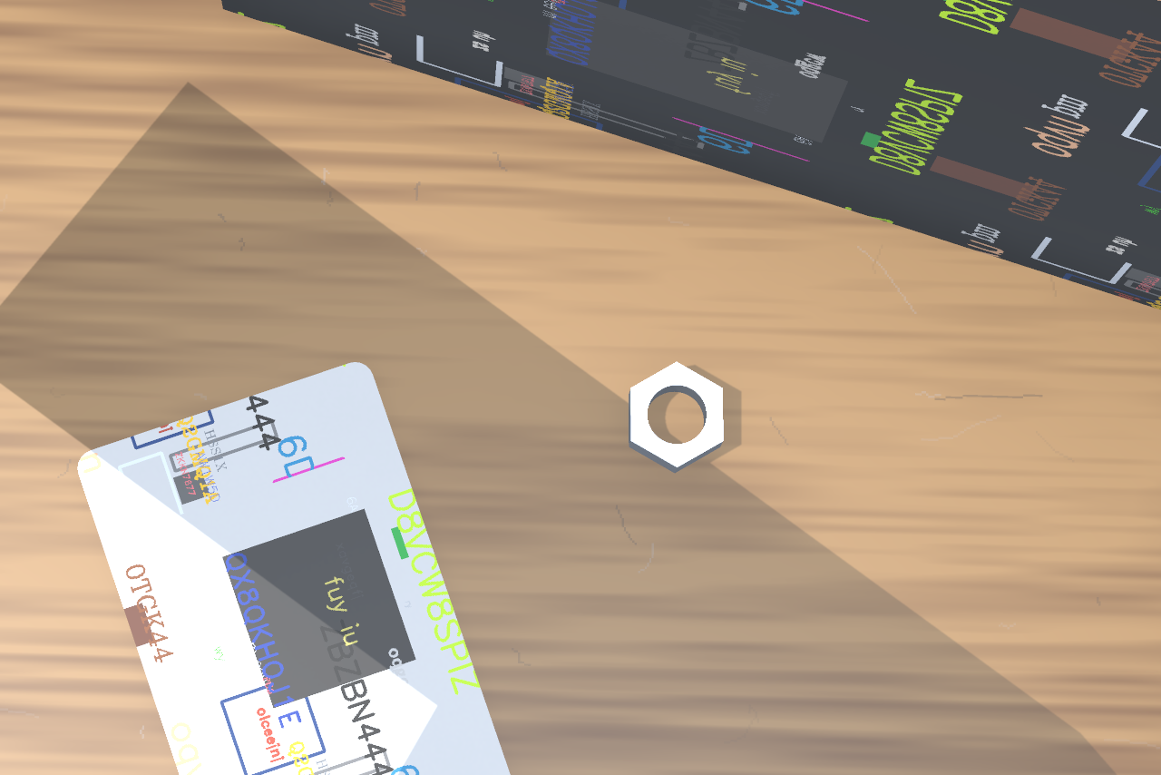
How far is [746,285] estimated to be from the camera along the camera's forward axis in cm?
87.4

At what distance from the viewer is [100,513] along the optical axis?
86.4 centimetres

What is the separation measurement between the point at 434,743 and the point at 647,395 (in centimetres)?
7.1

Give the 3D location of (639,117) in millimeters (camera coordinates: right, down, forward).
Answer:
(10, -46, 855)

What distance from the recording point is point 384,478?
2.842 ft

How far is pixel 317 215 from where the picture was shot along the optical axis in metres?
0.87

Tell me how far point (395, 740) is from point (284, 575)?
0.113 feet

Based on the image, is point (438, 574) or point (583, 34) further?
point (438, 574)

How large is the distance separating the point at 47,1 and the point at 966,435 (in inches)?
7.04

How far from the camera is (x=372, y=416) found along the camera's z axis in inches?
34.16

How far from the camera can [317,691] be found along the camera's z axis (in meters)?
0.86

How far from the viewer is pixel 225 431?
2.843 feet

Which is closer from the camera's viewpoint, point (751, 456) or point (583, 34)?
point (583, 34)

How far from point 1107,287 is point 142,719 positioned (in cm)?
18.4

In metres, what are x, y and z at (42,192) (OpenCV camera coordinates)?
(-0.094, -0.034, 0.872)

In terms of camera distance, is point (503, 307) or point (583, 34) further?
point (503, 307)

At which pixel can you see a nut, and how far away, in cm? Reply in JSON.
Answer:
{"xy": [690, 387], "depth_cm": 86.2}

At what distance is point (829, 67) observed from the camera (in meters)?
0.77
